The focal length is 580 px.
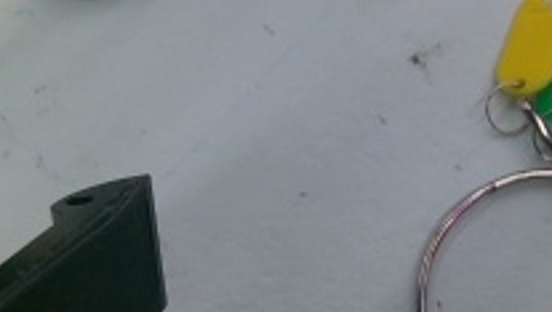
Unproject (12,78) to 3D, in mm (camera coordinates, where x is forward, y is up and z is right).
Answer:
(236, 29, -96)

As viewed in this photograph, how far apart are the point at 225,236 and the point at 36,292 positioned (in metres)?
0.135

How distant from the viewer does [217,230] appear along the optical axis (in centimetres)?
20.3

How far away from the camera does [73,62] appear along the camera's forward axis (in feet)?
0.769

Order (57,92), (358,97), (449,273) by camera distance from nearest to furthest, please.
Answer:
(449,273), (358,97), (57,92)

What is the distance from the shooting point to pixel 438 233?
187 mm

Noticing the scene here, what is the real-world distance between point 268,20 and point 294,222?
8.0 cm

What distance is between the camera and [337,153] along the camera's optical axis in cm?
20.5

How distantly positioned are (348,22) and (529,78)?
7.1cm

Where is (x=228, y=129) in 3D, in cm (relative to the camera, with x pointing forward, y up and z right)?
(21.5, 1.0, -1.6)

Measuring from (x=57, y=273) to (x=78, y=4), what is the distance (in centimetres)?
19.2

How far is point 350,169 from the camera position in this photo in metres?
0.202

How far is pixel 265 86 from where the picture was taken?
0.714 ft

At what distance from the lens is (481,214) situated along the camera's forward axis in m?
0.189

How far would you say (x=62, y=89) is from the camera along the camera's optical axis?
0.231 meters

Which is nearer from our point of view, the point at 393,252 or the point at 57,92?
the point at 393,252

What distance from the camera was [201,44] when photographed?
228 mm

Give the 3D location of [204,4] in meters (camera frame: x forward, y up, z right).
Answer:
(0.234, 0.059, -0.027)

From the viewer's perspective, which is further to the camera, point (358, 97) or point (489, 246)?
point (358, 97)

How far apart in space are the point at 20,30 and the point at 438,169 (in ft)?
0.552

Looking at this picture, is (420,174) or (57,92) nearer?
(420,174)

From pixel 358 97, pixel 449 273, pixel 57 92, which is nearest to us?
pixel 449 273

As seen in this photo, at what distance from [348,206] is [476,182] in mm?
45
